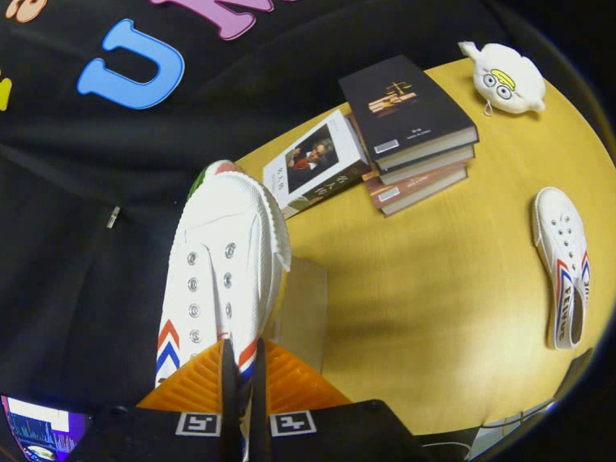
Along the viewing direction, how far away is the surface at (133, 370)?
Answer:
Roughly 80.7 cm.
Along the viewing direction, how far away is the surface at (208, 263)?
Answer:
Roughly 15.1 cm.
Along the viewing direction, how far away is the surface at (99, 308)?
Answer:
Roughly 79.4 cm.
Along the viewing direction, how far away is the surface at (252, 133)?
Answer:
Roughly 84.0 cm.
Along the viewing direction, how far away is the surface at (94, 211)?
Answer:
Roughly 88.6 cm.
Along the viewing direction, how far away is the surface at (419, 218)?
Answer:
Roughly 42.3 cm.
